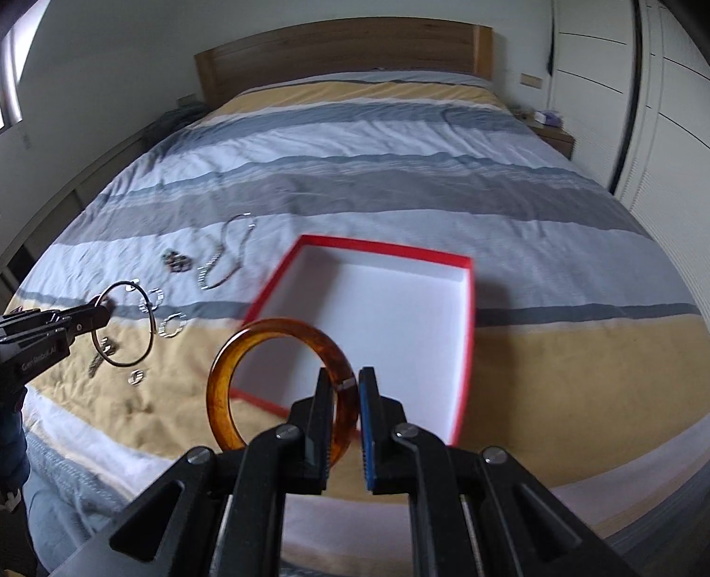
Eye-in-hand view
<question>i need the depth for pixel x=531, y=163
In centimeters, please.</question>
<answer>roughly 58 centimeters</answer>
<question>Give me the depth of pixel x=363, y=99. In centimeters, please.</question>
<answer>roughly 108 centimeters</answer>
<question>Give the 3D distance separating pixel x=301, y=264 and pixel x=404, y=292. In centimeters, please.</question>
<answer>roughly 13 centimeters</answer>
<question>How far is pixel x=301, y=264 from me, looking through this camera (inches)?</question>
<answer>roughly 14 inches</answer>
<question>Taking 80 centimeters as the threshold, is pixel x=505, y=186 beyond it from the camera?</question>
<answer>no</answer>
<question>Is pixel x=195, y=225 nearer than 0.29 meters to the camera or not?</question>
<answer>no</answer>
